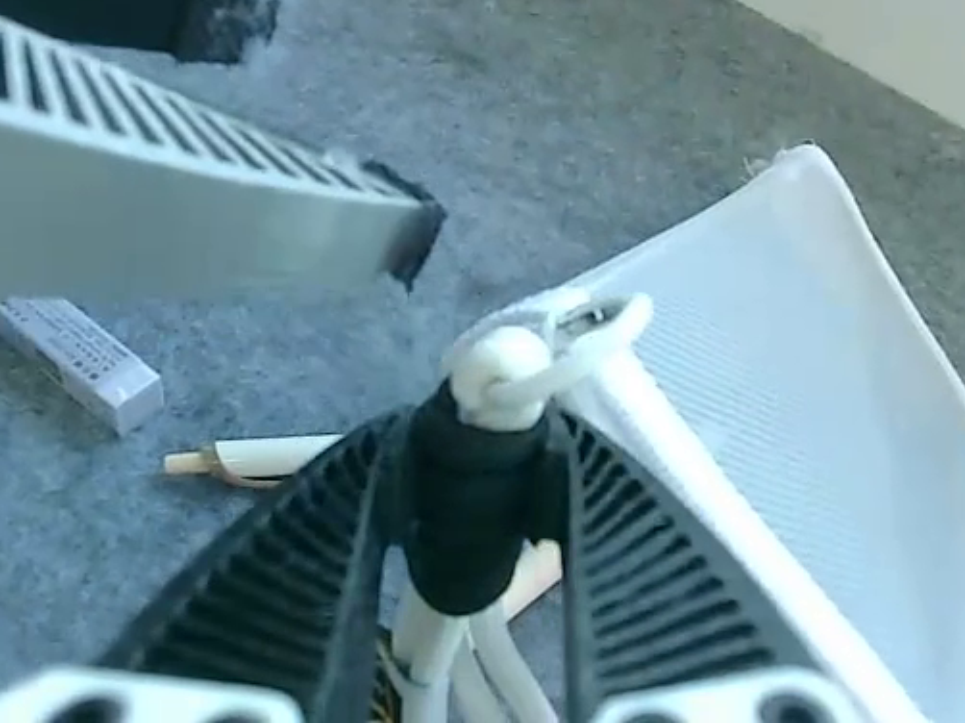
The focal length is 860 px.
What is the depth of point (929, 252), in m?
0.38
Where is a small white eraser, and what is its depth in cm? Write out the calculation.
Location: (79, 358)
Endpoints: (59, 372), (97, 326)
Apparent size = √((97 − 59)² + (372 − 326)²) = 60 px
Physical size ≈ 1.6 cm
Distance = focal length × physical size ÷ apparent size = 860 × 1.6 ÷ 60 = 22.9 cm
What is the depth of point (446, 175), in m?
0.35
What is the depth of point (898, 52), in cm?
46.2
